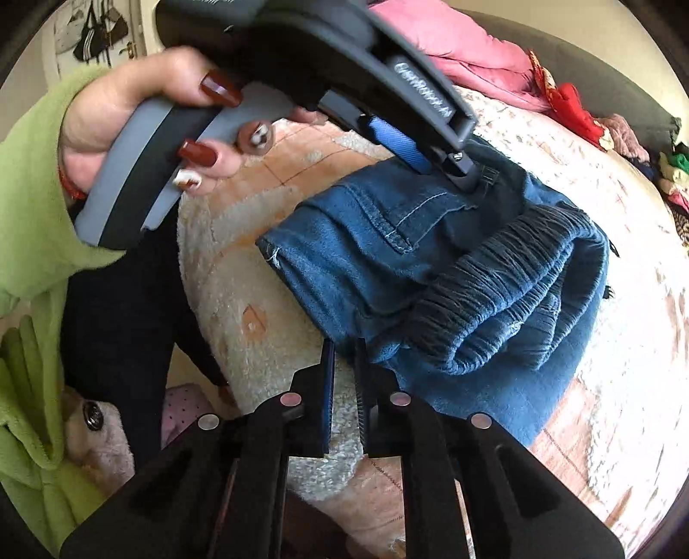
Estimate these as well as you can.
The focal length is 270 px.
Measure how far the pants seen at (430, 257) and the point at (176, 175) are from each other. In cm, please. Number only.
11.9
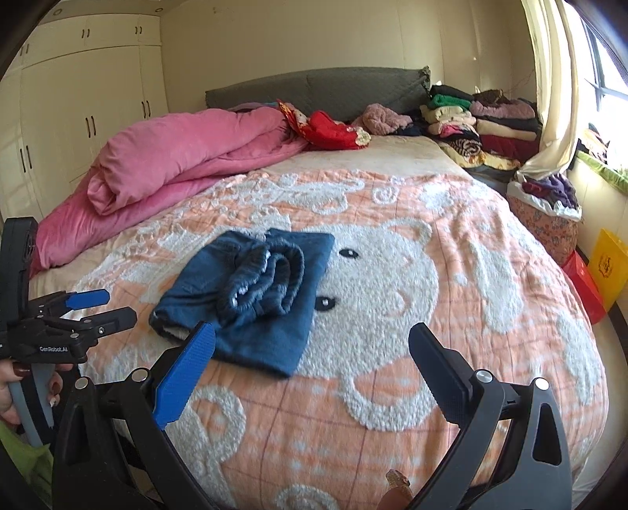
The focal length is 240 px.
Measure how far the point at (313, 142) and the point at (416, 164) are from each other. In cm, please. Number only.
51.2
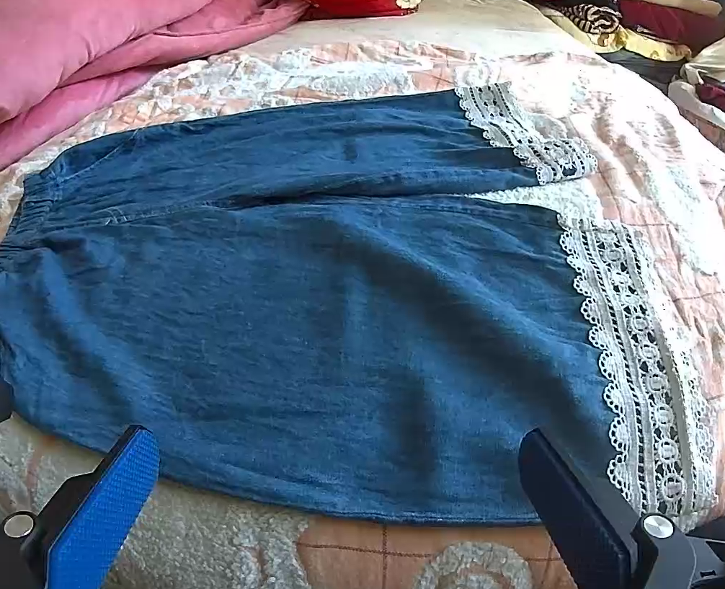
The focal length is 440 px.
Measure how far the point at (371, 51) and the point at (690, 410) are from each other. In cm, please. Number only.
65.9
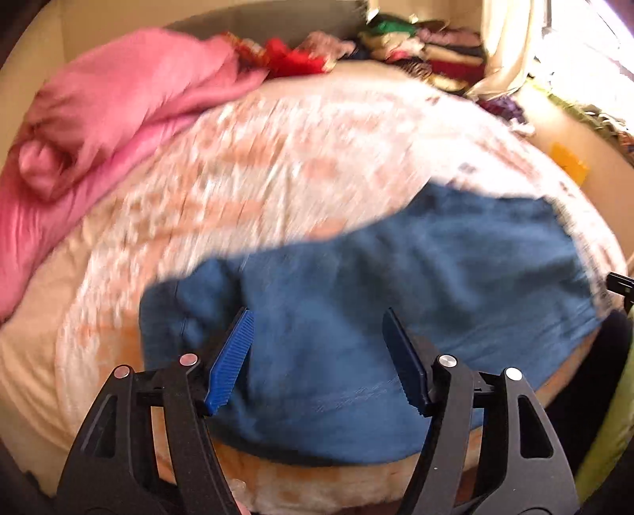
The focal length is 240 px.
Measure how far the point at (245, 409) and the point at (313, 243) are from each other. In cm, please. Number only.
12.8
